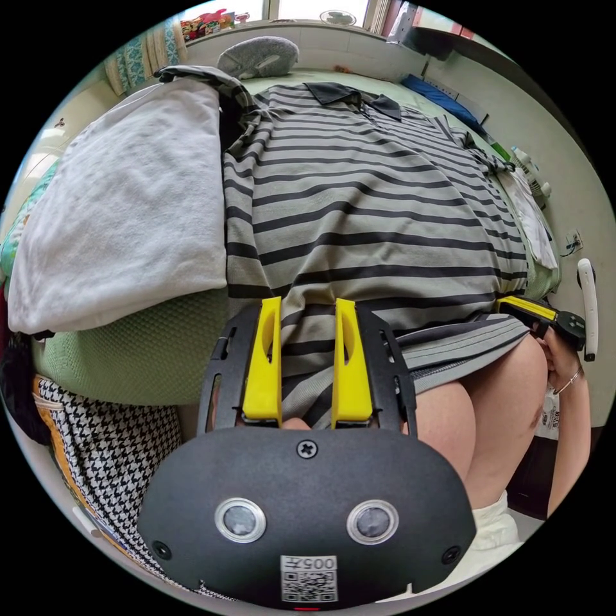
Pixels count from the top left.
### Where along the depth axis is point x=289, y=249, counting from the camera, in cm? Just the number.
14.5

### Is point x=155, y=321 at less than 7 cm from the camera?
no

### what is distance of point x=303, y=234 to the camera
[cm] Just the number.
14.6

### does point x=198, y=325 exceed 24 cm in distance from the camera
no

